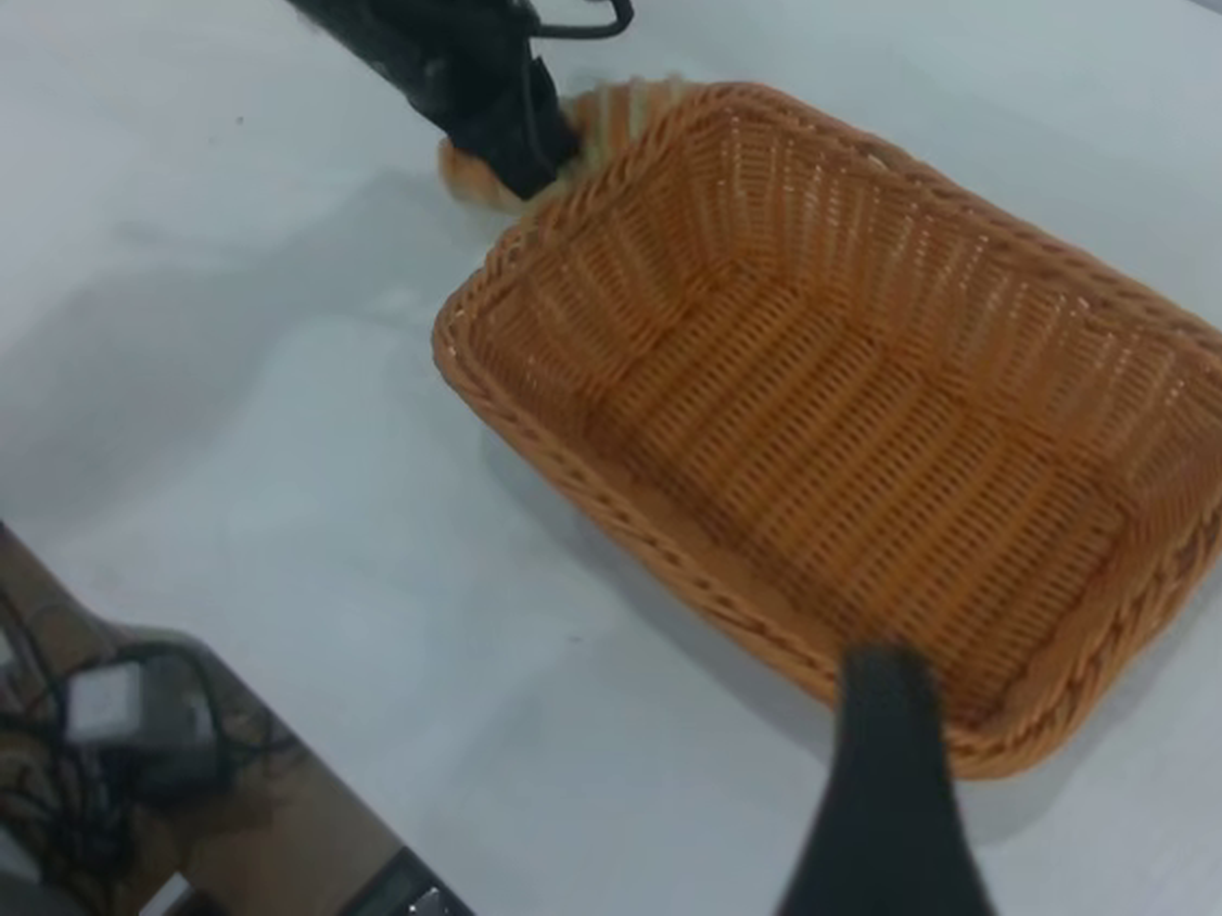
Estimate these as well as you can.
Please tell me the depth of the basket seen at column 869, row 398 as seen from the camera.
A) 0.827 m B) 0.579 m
B) 0.579 m
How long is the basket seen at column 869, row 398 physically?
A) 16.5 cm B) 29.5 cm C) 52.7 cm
B) 29.5 cm
